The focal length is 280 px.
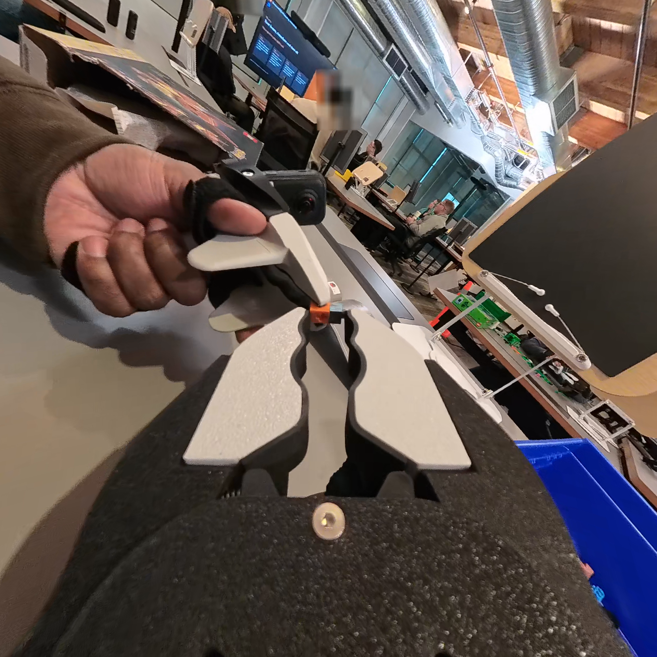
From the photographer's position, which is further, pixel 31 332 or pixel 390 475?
pixel 31 332

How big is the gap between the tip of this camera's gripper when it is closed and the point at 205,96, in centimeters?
206.4

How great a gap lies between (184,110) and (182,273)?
16.69 inches

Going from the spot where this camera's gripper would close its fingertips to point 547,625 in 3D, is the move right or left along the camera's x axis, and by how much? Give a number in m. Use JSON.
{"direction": "right", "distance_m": 0.032}

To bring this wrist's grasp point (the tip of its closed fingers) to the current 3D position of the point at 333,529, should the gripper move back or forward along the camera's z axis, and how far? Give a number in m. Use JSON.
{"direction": "back", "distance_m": 0.093}

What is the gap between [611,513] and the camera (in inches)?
11.94

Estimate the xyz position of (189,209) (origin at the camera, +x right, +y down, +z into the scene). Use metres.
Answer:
(-0.076, -0.065, 0.151)

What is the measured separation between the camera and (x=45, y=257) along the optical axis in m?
0.172

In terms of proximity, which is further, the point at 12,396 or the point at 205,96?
the point at 205,96

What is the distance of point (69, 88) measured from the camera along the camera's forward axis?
0.357 m

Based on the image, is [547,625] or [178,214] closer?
[547,625]

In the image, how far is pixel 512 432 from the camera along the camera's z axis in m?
0.489

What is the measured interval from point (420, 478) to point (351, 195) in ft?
9.418

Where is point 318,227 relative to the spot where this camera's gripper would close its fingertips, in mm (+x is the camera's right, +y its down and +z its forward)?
(-24, -240, 533)

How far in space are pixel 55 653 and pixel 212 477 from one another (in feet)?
0.092

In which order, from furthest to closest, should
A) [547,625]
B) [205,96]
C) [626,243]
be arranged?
[205,96]
[626,243]
[547,625]

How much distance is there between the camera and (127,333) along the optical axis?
20.3 cm

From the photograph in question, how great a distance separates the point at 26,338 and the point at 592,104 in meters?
5.899

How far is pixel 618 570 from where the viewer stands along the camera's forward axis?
11.46 inches

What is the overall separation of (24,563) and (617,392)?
1.936 feet

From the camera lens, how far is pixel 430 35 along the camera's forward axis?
4.242m

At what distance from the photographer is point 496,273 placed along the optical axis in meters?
0.493

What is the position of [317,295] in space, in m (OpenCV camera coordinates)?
(-0.005, -0.016, 0.136)

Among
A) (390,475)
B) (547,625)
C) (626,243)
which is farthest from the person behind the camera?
(626,243)

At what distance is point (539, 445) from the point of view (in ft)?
0.764

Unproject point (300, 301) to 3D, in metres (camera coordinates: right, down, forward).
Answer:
(-0.016, -0.016, 0.160)

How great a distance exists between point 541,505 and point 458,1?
646.3 cm
